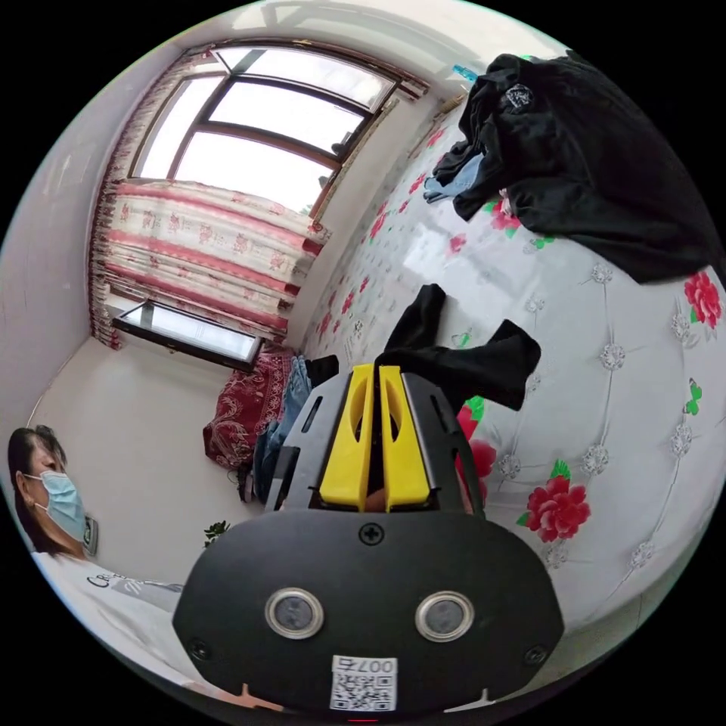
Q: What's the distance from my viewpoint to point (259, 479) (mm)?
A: roughly 872 mm
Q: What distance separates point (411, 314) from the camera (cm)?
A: roughly 55.4 cm
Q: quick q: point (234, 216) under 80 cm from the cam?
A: no
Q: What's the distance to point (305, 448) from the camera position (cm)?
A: roughly 7.4 cm
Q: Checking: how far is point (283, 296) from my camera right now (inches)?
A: roughly 69.8 in
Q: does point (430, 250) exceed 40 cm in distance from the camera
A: yes
